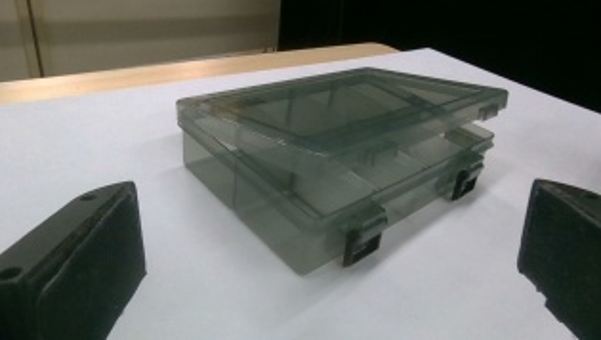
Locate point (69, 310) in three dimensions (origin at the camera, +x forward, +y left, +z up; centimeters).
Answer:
(6.4, 3.7, -2.2)

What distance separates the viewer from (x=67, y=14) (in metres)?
1.314

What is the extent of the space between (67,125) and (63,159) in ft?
0.156

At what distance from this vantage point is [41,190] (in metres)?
0.243

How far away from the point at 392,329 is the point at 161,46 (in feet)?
5.330

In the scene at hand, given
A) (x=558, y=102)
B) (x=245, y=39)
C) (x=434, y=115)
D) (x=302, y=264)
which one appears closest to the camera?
(x=302, y=264)

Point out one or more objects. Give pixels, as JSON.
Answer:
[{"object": "box", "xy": [334, 157]}]

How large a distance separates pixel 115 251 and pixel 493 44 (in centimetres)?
120.6

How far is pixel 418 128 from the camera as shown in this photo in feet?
0.802

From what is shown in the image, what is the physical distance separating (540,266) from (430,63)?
0.564 m

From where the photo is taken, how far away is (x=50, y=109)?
322 millimetres

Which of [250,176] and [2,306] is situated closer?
[2,306]

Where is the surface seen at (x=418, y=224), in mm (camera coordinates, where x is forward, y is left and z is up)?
(275, -78, -36)

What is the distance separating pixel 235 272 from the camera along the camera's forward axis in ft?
0.704

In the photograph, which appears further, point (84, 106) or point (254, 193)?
point (84, 106)

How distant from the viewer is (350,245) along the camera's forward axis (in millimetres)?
218

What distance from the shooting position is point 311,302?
0.206 metres

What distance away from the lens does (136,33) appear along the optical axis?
150.9 centimetres
